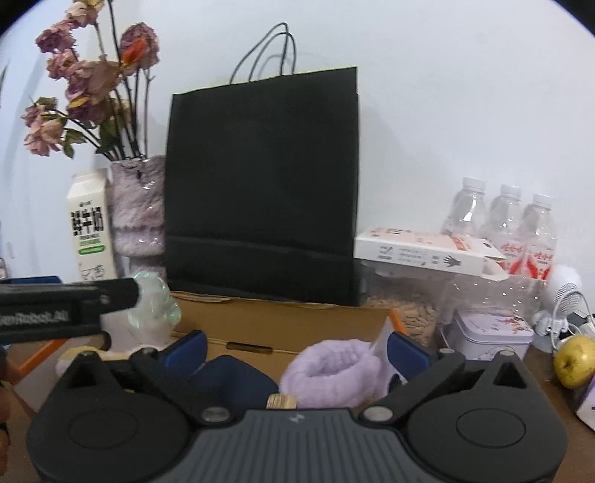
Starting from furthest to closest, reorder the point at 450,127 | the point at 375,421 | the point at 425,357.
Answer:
the point at 450,127 > the point at 425,357 > the point at 375,421

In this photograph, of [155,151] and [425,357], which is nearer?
[425,357]

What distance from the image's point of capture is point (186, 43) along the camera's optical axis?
35.2 centimetres

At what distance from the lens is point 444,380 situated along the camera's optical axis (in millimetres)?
67

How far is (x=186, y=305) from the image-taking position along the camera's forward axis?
0.32 metres

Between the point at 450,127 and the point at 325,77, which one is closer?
the point at 325,77

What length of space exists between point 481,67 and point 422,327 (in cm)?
38.8

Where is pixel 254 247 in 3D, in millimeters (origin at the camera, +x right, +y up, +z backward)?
(-50, 24, -316)

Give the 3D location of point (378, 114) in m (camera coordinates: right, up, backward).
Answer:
(0.111, 0.213, -0.331)

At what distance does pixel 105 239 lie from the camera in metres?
0.36

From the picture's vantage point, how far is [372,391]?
0.784 ft

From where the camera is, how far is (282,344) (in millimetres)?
319

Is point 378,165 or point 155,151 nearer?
point 378,165

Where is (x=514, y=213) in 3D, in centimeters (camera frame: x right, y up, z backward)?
(31.0, 7.8, -30.0)

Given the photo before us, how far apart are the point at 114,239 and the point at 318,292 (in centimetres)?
32.1

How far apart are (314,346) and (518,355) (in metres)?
0.26

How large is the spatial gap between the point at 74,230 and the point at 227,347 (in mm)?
308

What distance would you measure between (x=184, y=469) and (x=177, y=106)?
384mm

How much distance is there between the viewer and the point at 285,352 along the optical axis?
1.048 ft

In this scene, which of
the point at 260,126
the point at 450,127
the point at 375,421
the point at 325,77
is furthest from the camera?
the point at 450,127

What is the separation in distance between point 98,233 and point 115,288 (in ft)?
1.00

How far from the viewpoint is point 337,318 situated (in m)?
0.30

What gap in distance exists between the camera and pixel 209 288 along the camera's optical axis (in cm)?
34.9
